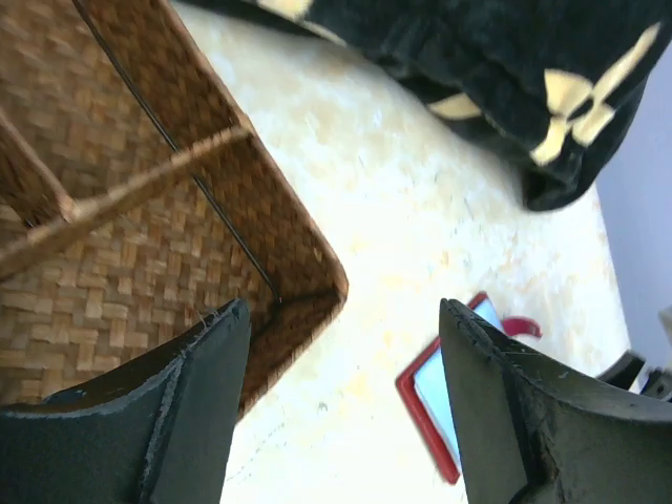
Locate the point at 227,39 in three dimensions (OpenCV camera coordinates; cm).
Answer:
(-7.9, -15.6, 33.1)

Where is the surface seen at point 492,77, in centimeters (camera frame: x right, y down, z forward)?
(13.6, -15.1, 38.8)

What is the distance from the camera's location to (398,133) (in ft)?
1.415

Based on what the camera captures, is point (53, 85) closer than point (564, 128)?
Yes

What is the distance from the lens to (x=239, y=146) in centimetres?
24.8

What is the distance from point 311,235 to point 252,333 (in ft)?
0.276

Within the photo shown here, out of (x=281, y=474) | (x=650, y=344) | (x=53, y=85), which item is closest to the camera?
(x=53, y=85)

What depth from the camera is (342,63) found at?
405 mm

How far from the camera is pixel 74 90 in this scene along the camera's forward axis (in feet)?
0.845

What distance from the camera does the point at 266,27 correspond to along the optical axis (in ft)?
1.165

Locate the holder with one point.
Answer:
(438, 390)

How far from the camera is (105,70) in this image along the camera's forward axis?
27.0 cm

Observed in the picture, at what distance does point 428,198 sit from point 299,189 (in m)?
0.151

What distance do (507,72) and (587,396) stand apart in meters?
0.377

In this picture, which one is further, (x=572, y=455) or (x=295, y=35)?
(x=295, y=35)

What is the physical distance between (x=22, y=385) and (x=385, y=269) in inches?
10.18

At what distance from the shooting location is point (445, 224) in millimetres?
448

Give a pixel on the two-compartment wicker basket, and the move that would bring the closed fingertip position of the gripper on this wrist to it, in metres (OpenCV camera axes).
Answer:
[153, 210], offset (-0.111, -0.044, 0.124)

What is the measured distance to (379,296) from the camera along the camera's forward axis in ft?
1.223
